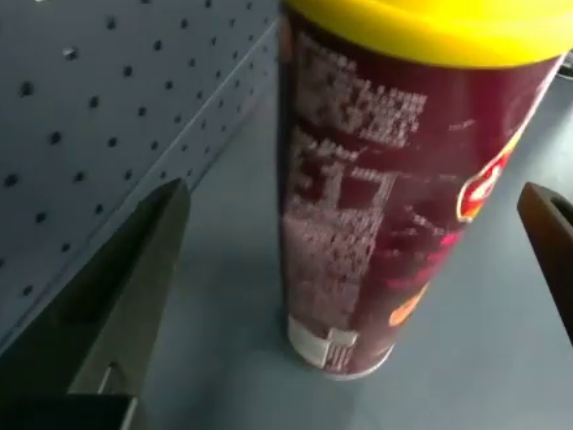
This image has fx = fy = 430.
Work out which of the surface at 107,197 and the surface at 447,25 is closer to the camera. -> surface at 447,25
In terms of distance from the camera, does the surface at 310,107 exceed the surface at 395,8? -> Yes
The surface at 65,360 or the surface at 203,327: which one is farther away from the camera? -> surface at 203,327
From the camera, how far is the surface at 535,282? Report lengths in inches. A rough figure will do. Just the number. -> 10
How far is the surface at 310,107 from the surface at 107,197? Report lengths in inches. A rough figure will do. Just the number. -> 7
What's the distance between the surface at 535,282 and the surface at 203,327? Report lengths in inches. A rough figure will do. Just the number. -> 8
